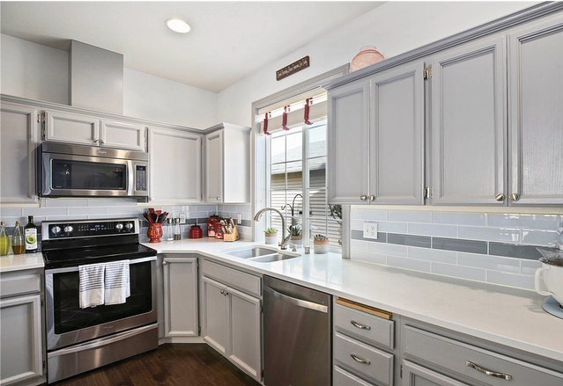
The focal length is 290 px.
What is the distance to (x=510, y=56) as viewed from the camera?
1.24 m

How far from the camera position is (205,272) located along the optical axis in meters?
2.57

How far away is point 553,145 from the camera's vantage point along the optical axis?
114cm

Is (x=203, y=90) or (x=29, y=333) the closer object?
(x=29, y=333)

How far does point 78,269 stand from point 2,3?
197 cm

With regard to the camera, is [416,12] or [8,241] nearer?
[416,12]

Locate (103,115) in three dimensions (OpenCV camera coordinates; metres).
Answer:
(-1.59, -0.69, 2.60)

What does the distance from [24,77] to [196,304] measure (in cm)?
251

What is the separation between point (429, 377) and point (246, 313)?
1.28 meters

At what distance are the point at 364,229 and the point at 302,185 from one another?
0.83m

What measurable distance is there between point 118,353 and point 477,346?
2.54 meters

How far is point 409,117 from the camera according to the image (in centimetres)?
158

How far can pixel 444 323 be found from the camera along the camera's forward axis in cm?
112

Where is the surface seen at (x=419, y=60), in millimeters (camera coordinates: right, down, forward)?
(734, -706, 1544)

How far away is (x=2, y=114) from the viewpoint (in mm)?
2152

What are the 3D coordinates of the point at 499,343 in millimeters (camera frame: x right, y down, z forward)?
(752, 521, 1005)

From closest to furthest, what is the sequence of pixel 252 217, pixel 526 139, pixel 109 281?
pixel 526 139 → pixel 109 281 → pixel 252 217

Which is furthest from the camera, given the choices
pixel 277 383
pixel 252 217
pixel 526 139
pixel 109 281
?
pixel 252 217

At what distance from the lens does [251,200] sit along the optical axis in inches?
124

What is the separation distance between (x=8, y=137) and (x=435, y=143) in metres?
2.92

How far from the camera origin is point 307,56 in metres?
2.57

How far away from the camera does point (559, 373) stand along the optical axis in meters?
0.91
